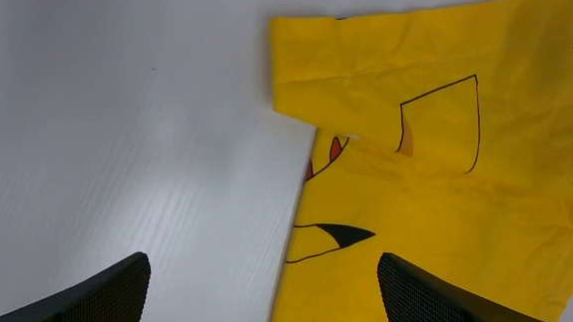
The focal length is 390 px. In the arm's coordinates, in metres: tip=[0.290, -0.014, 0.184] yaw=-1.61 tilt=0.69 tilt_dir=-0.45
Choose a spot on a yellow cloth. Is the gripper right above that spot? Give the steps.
Yellow cloth: pixel (475, 89)
Where the gripper would land: (196, 184)
Offset right in the picture ~ 0.246 m
Offset up in the picture ~ 0.076 m
Picture right, in the arm's axes = (cos(yaw), sin(yaw)) = (cos(-1.61), sin(-1.61)) = (-0.039, -0.999)
Picture up, in the arm's axes = (-sin(yaw), cos(yaw)) = (0.999, -0.039)
Move = offset right * picture right + offset up * picture up = 0.246 * (-0.039, -0.999) + 0.076 * (0.999, -0.039) = (0.066, -0.249) m
Goal = tip + move = (0.290, -0.014) + (0.066, -0.249) = (0.356, -0.263) m
Distance to move = sqrt(0.066**2 + (-0.249)**2) = 0.258 m
Lined up (within 0.02 m)? 0.258 >= 0.02, so no
